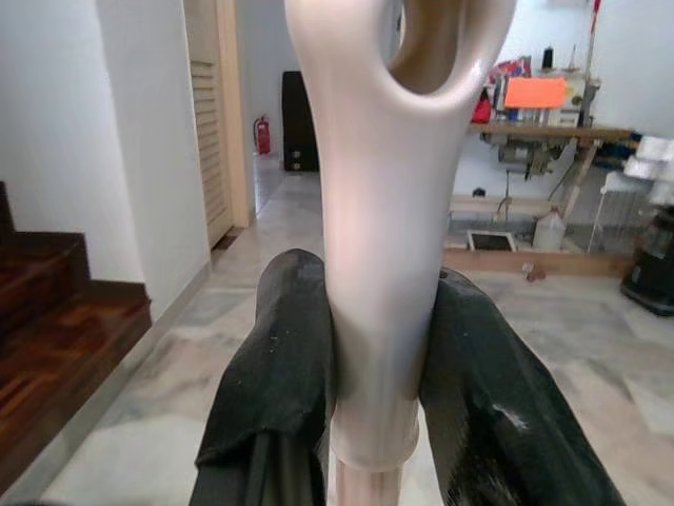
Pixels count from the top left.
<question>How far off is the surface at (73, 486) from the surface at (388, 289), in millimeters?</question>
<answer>1194 millimeters</answer>
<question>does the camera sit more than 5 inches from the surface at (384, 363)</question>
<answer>Nope</answer>
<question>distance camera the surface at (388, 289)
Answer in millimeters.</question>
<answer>70 millimeters</answer>
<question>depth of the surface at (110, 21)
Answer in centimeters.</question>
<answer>110.5 centimeters</answer>
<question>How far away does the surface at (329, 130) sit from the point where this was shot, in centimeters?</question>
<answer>6.2 centimeters</answer>
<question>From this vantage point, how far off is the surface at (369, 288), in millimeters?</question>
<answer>70 millimeters</answer>
